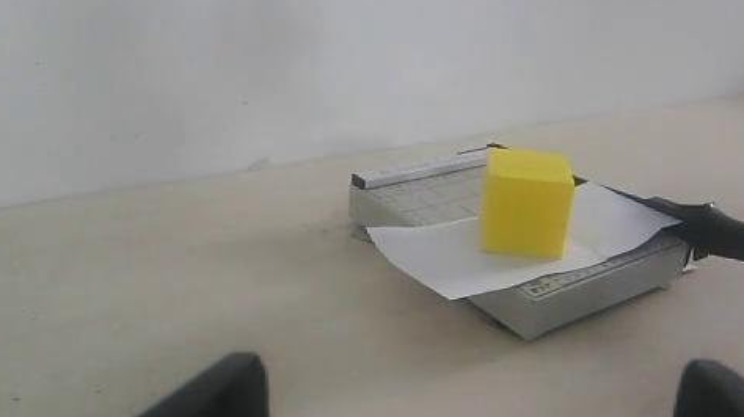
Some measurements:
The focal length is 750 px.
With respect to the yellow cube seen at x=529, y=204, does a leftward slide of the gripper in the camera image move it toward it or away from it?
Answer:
away from it
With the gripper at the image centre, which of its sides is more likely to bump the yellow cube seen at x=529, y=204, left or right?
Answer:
right
